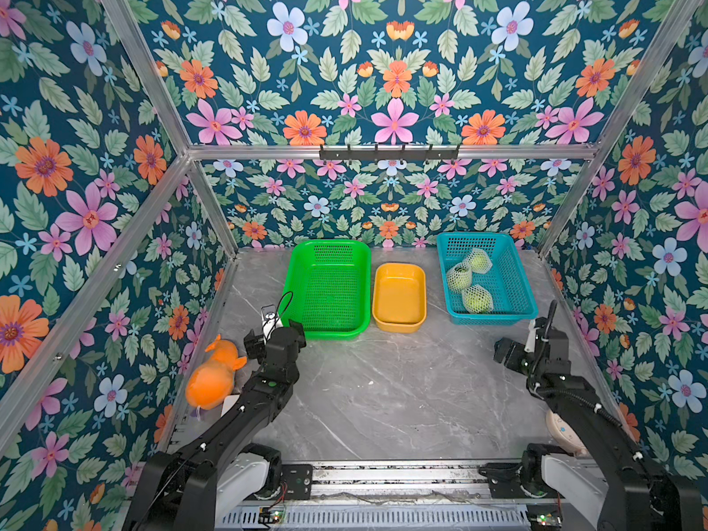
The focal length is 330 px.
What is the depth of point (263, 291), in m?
1.109
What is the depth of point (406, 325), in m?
0.969
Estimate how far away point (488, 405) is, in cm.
87.2
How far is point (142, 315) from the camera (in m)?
0.807
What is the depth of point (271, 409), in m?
0.598
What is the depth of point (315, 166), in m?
1.005
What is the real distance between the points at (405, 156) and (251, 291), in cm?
66.8
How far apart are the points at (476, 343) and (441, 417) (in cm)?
25.2
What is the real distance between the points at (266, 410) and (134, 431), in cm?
44.1
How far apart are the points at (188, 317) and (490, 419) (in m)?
0.923
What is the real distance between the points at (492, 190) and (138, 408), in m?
1.178
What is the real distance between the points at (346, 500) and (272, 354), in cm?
38.7
